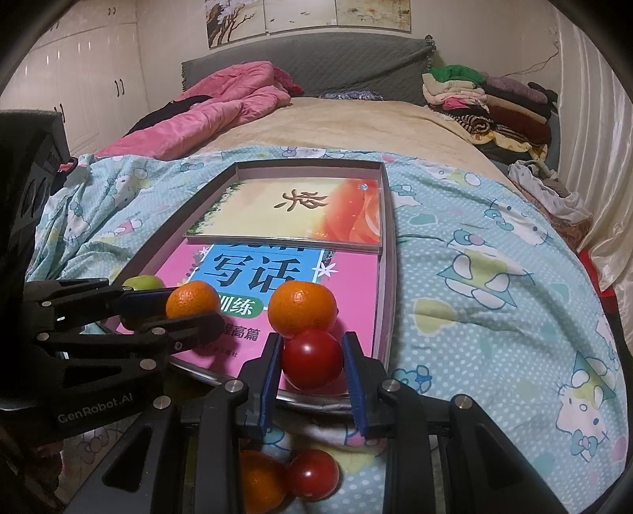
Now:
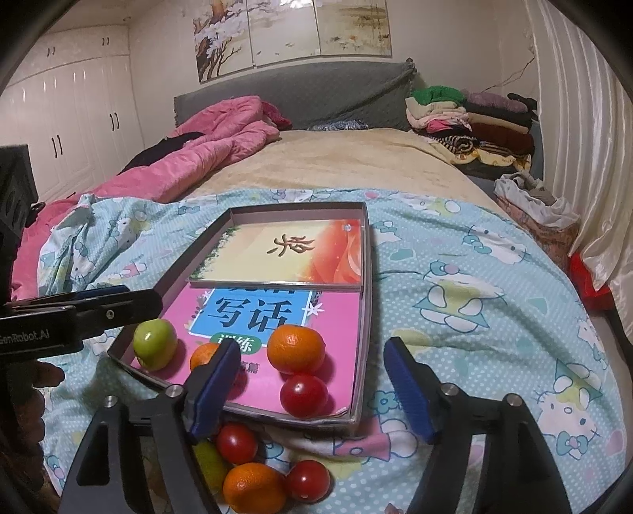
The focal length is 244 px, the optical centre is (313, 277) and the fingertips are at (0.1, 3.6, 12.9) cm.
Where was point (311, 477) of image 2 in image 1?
[318, 472]
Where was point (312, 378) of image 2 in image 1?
[325, 338]
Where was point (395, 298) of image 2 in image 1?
[417, 264]
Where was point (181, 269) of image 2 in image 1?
[178, 223]
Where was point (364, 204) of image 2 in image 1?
[382, 164]
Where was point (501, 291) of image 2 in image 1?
[528, 270]
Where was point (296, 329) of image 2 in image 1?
[304, 285]
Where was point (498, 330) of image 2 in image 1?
[525, 311]
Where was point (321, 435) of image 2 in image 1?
[331, 421]
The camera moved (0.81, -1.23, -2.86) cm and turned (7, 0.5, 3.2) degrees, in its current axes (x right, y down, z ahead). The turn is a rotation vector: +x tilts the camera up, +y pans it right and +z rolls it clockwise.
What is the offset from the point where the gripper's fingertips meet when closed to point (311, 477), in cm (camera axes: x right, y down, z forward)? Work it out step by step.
In image 1: (318, 472)
Lens distortion: too large to triangulate
Depth: about 10.5 cm
Right of the camera: about -0.1 cm
Down from the camera: about 11.6 cm
Offset = (right, down, depth) - fingertips = (-0.1, 11.6, 10.5) - (0.1, 3.6, 12.9) = (-0.2, 8.0, -2.4) cm
Between the fingers? no
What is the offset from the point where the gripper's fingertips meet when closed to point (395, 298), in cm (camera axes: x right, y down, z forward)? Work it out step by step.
In image 1: (417, 264)
Lens distortion: too large to triangulate
Depth: about 22.3 cm
Right of the camera: about 7.8 cm
Down from the camera: about 2.0 cm
Offset = (right, down, depth) - fingertips = (7.8, 2.0, 22.3) - (0.1, 3.6, 12.9) = (7.7, -1.6, 9.4) cm
Between the fingers? no
